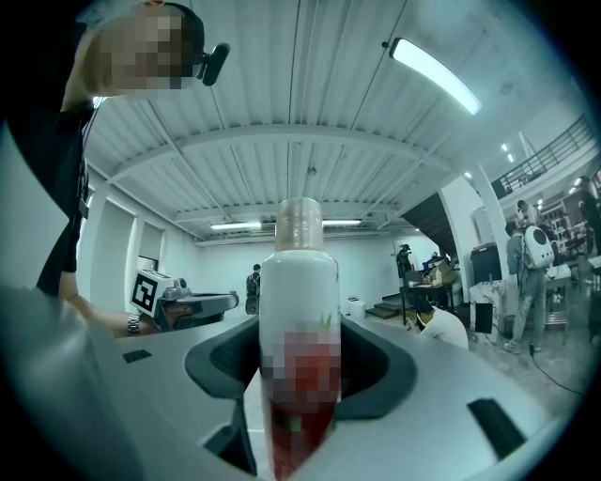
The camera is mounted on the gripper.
Question: How far off is the point at (x=366, y=189) from whoever took this picture?
a. 13.1 ft
b. 8.1 ft
c. 5.0 ft
d. 21.1 ft
Answer: b. 8.1 ft

Question: I need to know: is the point at (x=306, y=118) nearer the camera than the point at (x=256, y=236) is?
a. No
b. Yes
Answer: b. Yes

Question: Please tell me the depth of the point at (x=284, y=196) as seen from the camera.
a. 8.4 ft
b. 17.8 ft
c. 4.0 ft
d. 37.4 ft
Answer: a. 8.4 ft

Question: Find which of the point at (x=200, y=230) and the point at (x=390, y=322) lies farther from the camera.
a. the point at (x=200, y=230)
b. the point at (x=390, y=322)
Answer: a. the point at (x=200, y=230)

Question: How far does the camera sit from the point at (x=229, y=264)?
a. 7.8 ft
b. 12.2 ft
Answer: b. 12.2 ft

Question: Give the 3D distance separating the point at (x=229, y=264) and the point at (x=366, y=189).
a. 12.7 ft
b. 7.4 ft
Answer: a. 12.7 ft

